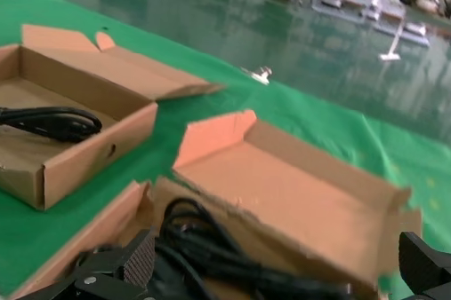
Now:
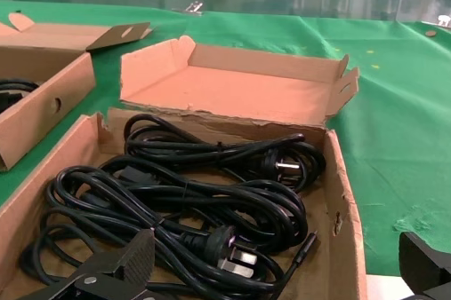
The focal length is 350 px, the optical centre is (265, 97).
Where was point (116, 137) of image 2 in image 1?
[157, 209]
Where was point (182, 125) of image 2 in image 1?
[225, 221]
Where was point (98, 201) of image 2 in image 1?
hidden
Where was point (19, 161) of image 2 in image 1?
[57, 202]
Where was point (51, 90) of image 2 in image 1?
[111, 137]
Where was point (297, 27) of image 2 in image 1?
[359, 129]
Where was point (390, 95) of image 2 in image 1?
[446, 249]
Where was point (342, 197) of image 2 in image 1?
out of view
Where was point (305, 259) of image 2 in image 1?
out of view
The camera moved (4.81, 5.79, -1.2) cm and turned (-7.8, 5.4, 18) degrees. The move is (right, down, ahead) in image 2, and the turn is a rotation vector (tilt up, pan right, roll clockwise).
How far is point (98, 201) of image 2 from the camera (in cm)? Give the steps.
Match in image 1: hidden, so can't triangulate
Depth ~ 27.8 cm
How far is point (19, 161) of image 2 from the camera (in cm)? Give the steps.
Match in image 1: (57, 202)
Lens distortion: too large to triangulate
Depth ~ 35.2 cm
